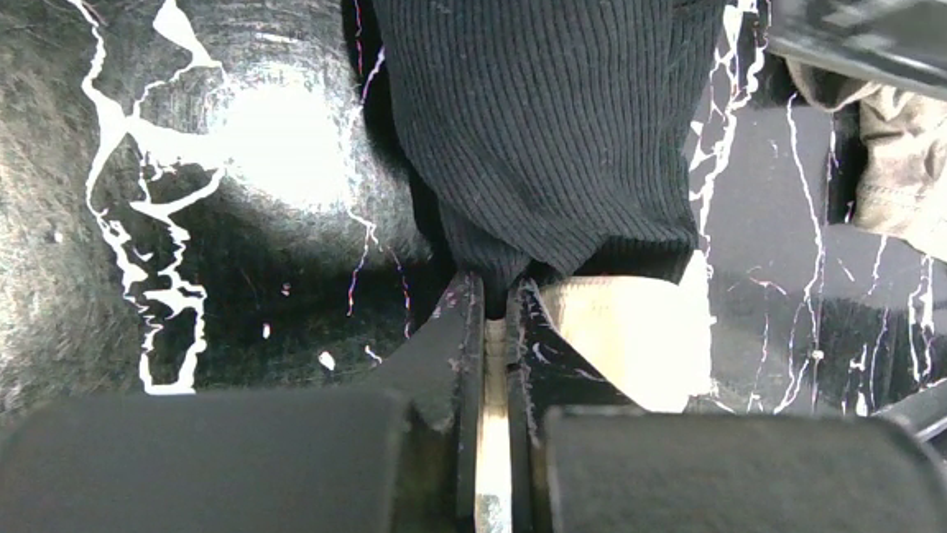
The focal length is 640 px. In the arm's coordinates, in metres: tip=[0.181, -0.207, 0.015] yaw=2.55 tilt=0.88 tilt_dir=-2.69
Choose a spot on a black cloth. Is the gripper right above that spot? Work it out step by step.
Black cloth: at (548, 20)
Going straight down, the gripper lands at: (500, 294)
Offset right in the image ≈ -0.010 m, ignoring height (the point only appears right of the landing spot because of the viewpoint)
Offset up in the image ≈ 0.057 m
Image right, in the arm's axes = (cos(yaw), sin(yaw)) = (cos(2.55), sin(2.55)) = (-0.830, 0.558)
Image up, in the arm's axes = (-sin(yaw), cos(yaw)) = (-0.558, -0.830)
Move = offset right × image right + offset up × image up = -0.010 × (-0.830, 0.558) + 0.057 × (-0.558, -0.830) = (-0.024, -0.053) m
New position = tip + move = (0.181, -0.207) + (-0.024, -0.053) = (0.157, -0.260) m
Length of the move = √((-0.024)² + (-0.053)²) = 0.058 m
Lined up (within 0.02 m)? 0.058 ≥ 0.02, so no
